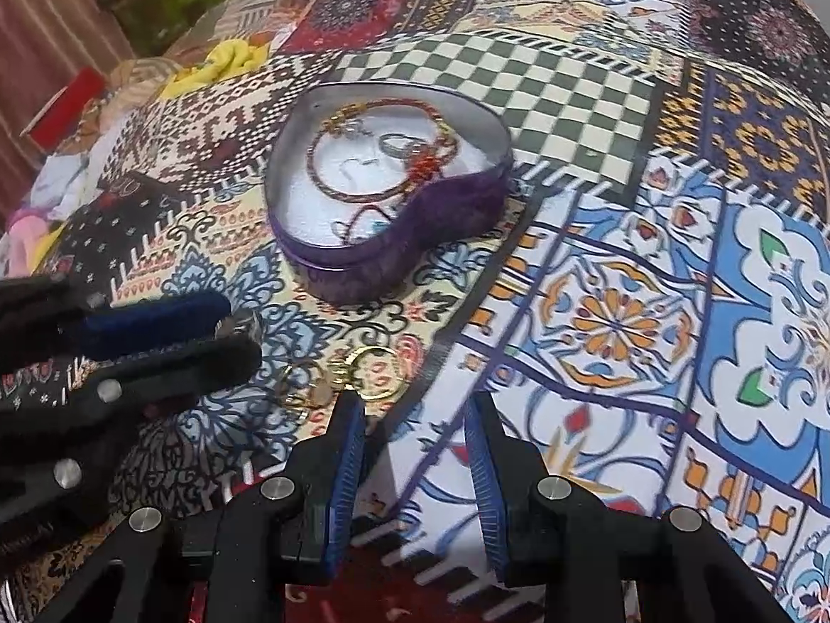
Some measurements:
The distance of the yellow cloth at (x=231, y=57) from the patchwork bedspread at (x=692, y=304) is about 675 millimetres.
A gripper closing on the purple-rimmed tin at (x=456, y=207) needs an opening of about 93 millimetres.
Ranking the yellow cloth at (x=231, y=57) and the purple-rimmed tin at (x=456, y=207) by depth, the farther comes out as the yellow cloth.
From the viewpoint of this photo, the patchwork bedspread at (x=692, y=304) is 141 millimetres away.
